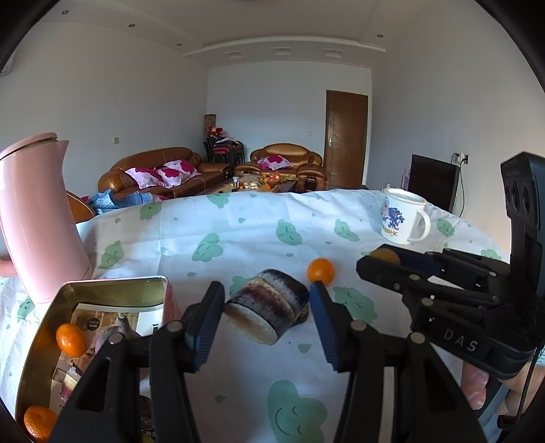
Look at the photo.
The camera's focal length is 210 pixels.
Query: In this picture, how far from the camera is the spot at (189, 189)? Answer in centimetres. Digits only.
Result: 239
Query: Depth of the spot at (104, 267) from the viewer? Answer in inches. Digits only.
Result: 10
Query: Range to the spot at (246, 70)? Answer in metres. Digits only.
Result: 3.48
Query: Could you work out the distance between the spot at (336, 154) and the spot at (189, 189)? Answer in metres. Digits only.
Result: 3.03
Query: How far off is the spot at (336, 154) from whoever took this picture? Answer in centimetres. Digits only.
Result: 391
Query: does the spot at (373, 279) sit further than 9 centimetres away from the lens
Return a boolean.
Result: true
